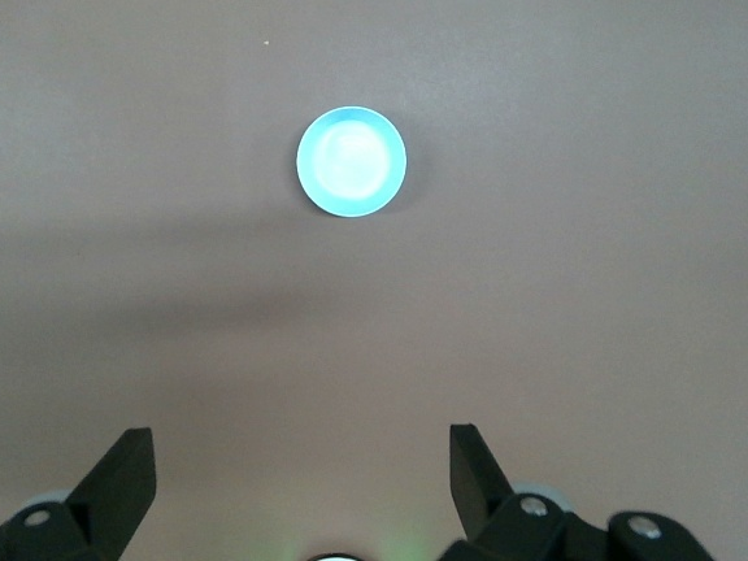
The light blue bowl appears at a camera distance of 58.2 centimeters.
From the image, the width of the light blue bowl is estimated at 12.2 centimeters.
